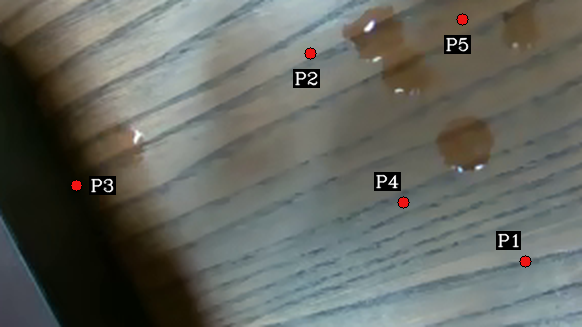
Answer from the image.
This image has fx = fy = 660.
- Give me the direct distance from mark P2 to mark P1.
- approx. 7.5 cm
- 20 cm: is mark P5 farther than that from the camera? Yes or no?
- no
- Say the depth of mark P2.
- approx. 16.0 cm
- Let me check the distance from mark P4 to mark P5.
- approx. 4.8 cm
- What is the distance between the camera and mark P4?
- approx. 16.9 cm
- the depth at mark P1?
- approx. 16.9 cm
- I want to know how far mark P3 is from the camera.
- approx. 17.9 cm
